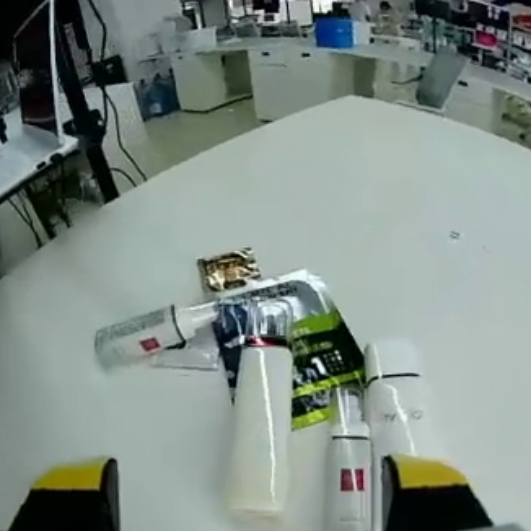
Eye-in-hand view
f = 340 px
Before I do anything, I need to know how wide the white bottle is. Measure in cm. Format: JSON Answer: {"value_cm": 3.7}
How far is the white bottle from me, looking through this camera? Measure in cm. Format: JSON Answer: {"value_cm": 21.1}
